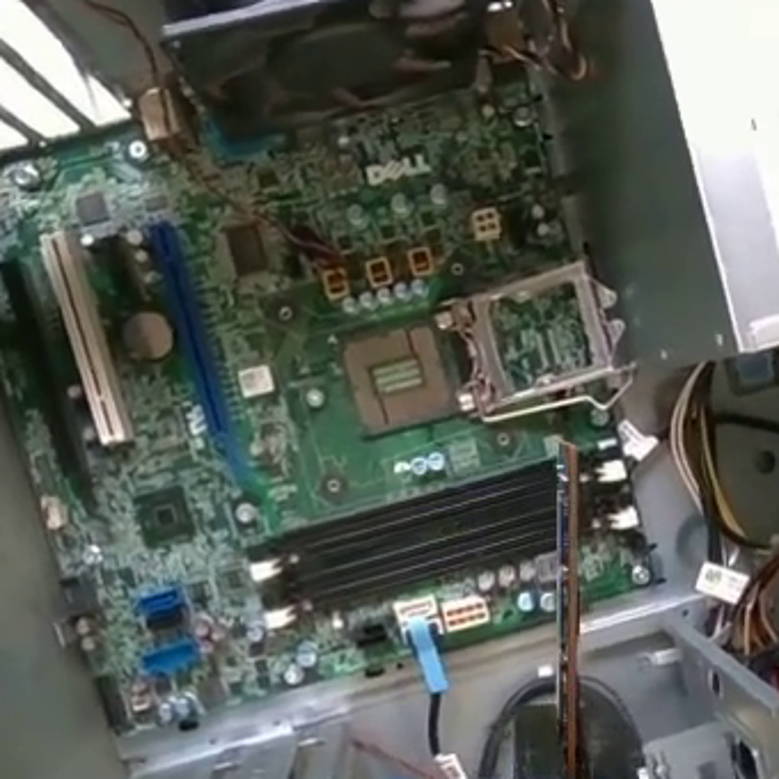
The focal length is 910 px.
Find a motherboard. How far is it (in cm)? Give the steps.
Location: (301, 363)
Opposite edges: (29, 461), (610, 304)
Size in the image = sqrt((610 - 29)**2 + (461 - 304)**2) = 602 px
True size ~ 24.8 cm
Depth = focal length * true size / size in the image = 910 * 24.8 / 602 = 37.5 cm
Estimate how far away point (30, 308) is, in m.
0.362
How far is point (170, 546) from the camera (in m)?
0.379
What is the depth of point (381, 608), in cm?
38.7
